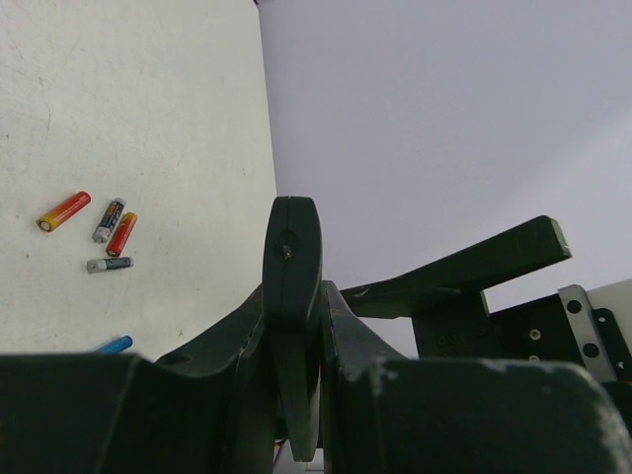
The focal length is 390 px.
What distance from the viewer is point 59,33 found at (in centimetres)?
28.3

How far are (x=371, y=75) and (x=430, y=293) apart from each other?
72.1cm

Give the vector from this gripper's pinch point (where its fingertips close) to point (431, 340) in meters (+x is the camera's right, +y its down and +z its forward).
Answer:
(0.074, 0.041, 0.078)

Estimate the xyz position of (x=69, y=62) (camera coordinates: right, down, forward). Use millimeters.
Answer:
(-185, -135, 290)

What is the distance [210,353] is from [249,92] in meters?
0.702

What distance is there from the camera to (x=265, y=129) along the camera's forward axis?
0.782 meters

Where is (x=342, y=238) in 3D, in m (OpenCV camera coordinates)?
(0.060, -0.006, 0.825)

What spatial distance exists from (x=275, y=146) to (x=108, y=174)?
0.561 m

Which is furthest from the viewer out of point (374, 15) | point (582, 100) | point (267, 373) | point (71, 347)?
point (374, 15)

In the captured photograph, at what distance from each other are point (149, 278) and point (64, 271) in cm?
9.8

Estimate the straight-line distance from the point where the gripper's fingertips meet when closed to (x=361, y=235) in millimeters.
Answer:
676

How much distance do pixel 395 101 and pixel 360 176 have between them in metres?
0.169

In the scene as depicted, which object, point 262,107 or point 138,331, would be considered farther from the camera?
point 262,107

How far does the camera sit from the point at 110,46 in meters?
0.338

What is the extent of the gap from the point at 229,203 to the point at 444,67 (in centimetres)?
53.1

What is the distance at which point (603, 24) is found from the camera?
0.717 metres

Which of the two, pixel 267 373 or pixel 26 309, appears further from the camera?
pixel 26 309

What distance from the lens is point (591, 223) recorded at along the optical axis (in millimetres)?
725

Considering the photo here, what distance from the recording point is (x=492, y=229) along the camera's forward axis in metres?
0.761

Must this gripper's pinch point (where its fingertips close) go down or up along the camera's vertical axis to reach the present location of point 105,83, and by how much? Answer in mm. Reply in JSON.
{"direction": "up", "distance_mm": 152}

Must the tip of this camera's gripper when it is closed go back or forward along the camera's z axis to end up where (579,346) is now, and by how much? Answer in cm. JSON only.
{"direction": "forward", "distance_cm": 2.2}

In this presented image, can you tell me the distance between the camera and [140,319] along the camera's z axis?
0.343 meters

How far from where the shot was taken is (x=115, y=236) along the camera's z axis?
31.6 cm

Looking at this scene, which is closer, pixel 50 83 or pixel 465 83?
pixel 50 83

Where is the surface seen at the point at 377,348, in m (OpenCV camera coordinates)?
(0.014, 0.023, 0.083)

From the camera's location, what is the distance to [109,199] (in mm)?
319

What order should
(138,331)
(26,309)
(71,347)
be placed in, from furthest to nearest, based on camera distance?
(138,331), (71,347), (26,309)
